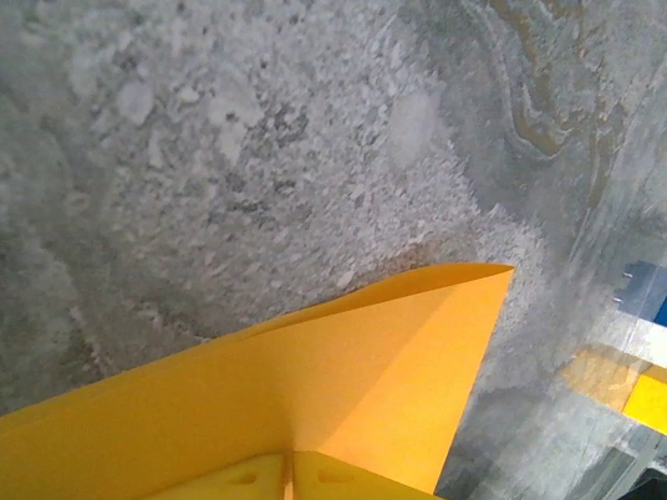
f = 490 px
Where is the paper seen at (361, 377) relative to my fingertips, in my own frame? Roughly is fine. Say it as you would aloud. One centimetre to the right, then two centimetres up, then one centimetre forward.
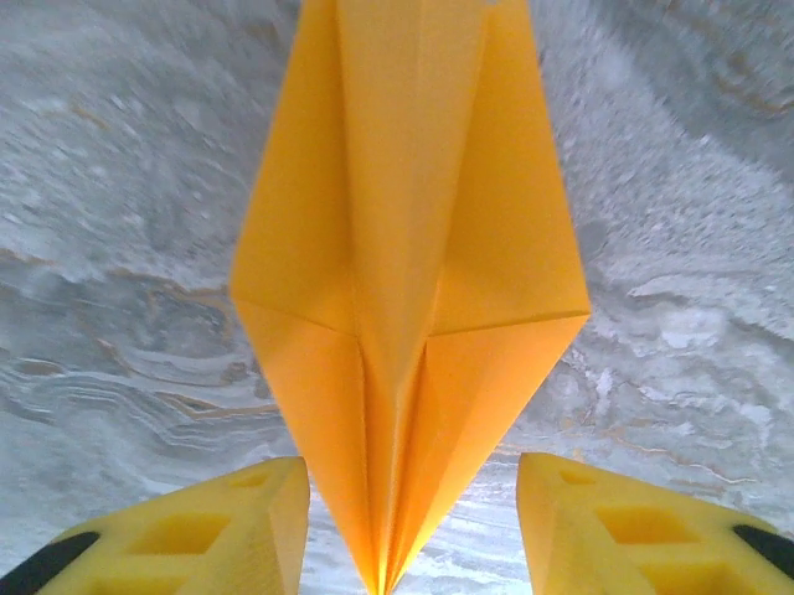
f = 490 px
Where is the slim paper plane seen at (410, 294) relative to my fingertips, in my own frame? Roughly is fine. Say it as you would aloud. Zero centimetres to the left, then two centimetres up, then four centimetres forward.
